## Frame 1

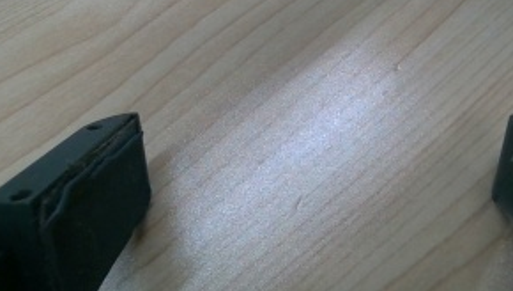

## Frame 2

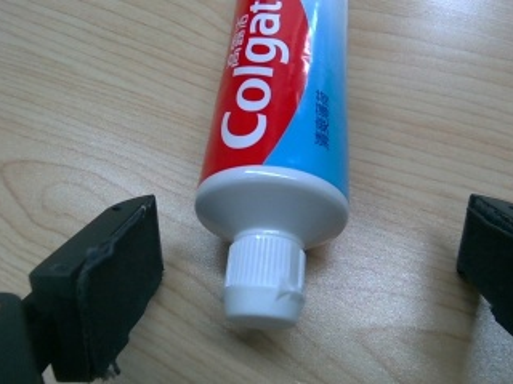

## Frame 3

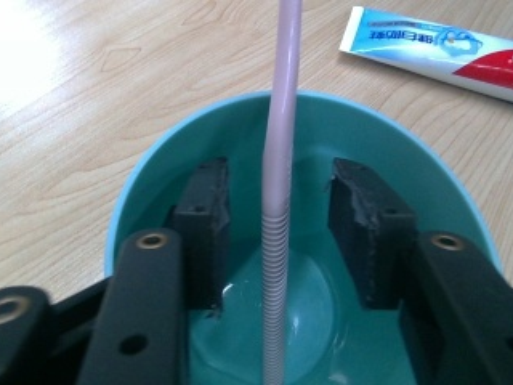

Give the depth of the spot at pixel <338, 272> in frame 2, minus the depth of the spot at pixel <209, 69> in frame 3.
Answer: -13.2cm
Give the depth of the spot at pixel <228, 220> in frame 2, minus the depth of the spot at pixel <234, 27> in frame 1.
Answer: -4.1cm
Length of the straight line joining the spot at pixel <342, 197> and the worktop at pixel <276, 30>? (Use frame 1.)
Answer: around 5.6cm
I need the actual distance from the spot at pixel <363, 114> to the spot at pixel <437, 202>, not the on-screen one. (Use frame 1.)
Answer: around 3.1cm
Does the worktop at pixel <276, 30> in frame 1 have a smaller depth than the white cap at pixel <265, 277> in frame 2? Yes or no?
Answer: no
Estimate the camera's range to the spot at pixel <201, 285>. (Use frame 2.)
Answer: around 10.0cm
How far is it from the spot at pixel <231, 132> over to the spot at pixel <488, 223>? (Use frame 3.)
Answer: around 17.4cm
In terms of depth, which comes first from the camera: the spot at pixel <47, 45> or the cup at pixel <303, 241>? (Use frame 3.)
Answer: the cup at pixel <303, 241>
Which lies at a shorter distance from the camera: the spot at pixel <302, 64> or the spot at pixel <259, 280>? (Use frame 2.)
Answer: the spot at pixel <259, 280>
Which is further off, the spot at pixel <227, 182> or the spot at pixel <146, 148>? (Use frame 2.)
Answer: the spot at pixel <146, 148>
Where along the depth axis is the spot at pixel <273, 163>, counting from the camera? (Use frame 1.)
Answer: around 10.3cm
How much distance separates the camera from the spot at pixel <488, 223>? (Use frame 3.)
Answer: around 20.0cm
